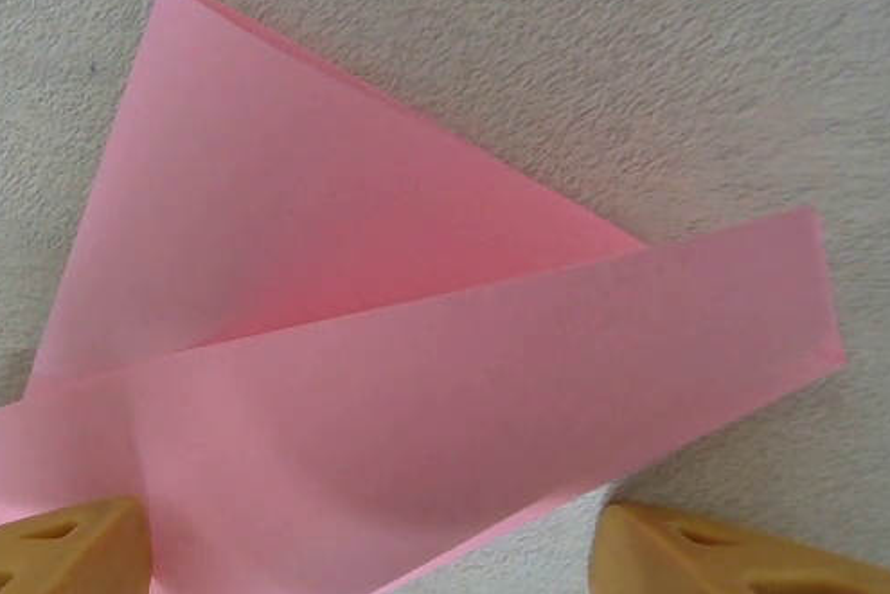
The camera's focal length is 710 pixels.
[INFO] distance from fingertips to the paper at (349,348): 27 millimetres
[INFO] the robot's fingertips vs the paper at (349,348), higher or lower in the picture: lower
